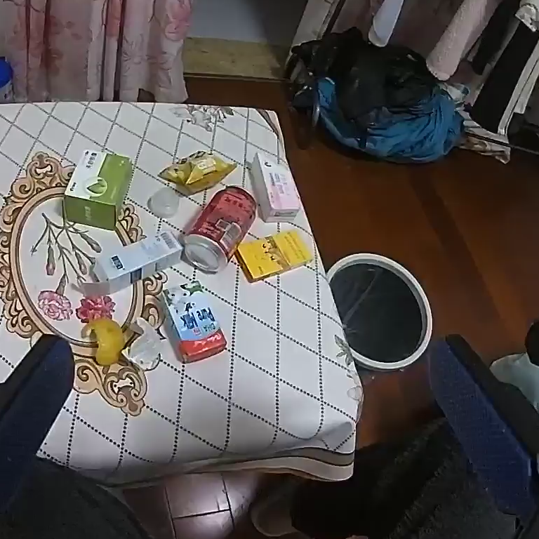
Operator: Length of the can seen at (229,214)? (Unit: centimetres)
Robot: 11.8
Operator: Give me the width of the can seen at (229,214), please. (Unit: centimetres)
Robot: 6.1
